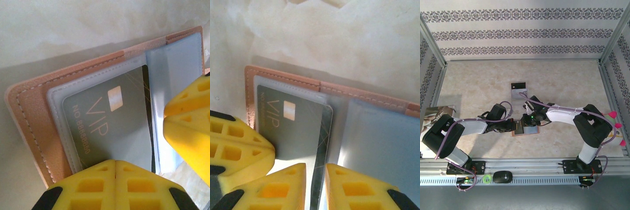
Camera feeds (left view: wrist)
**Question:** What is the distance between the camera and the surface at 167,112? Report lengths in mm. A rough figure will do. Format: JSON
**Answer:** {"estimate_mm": 103}

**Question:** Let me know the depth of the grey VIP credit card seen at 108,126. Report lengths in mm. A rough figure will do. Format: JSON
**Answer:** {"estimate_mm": 90}

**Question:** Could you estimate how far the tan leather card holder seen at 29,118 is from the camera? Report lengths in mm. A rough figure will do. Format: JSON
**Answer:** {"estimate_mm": 68}

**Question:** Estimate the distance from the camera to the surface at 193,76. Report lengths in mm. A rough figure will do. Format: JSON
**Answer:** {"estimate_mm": 133}

